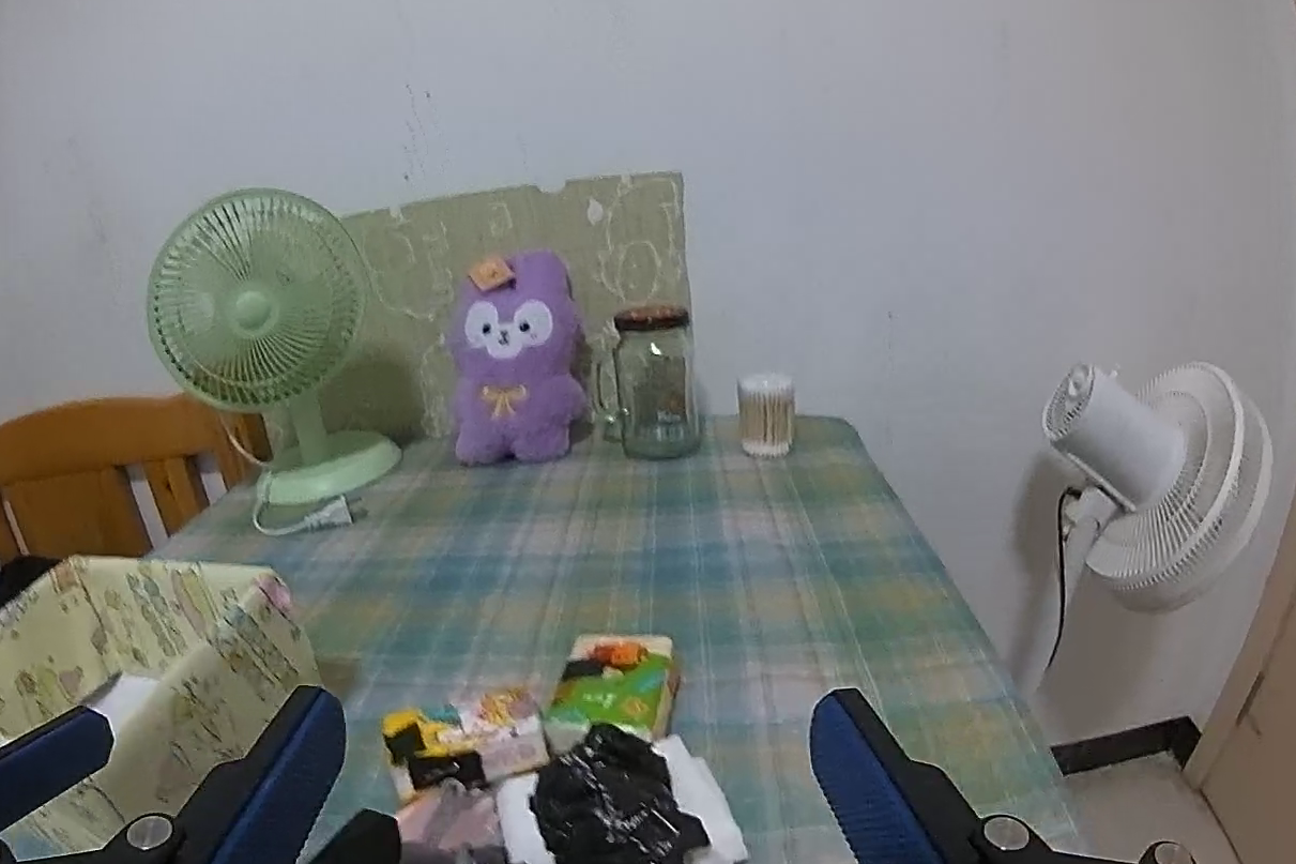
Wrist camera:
If the image were flipped vertically, which would be further left, the green desk fan or the purple plush toy?
the green desk fan
To find the green desk fan in the image after spotting the purple plush toy, should I look right or left?
left
